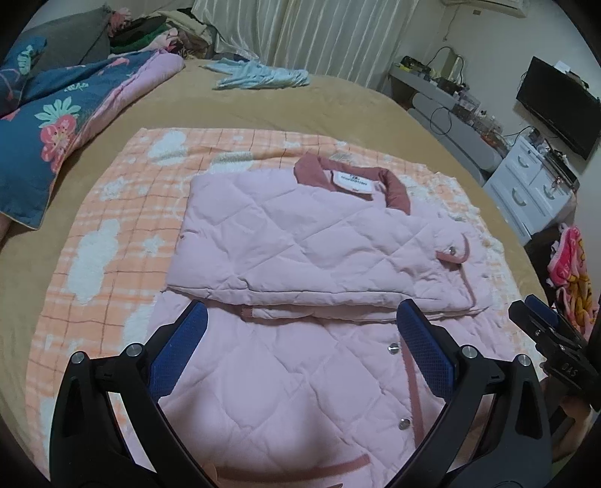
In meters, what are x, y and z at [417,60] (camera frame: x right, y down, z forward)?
(1.426, -2.187, 1.918)

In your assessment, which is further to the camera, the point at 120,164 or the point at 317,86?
the point at 317,86

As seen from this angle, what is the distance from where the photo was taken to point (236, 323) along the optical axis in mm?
219

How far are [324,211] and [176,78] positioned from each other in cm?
107.0

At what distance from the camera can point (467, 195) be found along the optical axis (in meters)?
0.621

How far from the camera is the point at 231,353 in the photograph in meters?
0.196

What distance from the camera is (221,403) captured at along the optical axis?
0.160 metres

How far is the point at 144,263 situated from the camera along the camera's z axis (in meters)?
0.259

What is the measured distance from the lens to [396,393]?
198mm

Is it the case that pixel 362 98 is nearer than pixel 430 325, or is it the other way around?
pixel 430 325

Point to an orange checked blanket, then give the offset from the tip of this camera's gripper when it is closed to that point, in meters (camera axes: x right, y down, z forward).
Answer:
(113, 210), offset (-0.318, -0.083, 0.166)

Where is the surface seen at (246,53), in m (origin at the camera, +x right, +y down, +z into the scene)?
(-0.527, -1.808, 1.671)

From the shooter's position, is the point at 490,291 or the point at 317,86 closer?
the point at 490,291

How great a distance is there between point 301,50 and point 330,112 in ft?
6.122

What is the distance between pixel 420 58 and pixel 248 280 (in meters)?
3.197

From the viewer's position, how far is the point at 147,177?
1.160 ft

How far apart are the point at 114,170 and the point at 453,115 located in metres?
2.093

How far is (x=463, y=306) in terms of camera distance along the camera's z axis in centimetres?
27.0
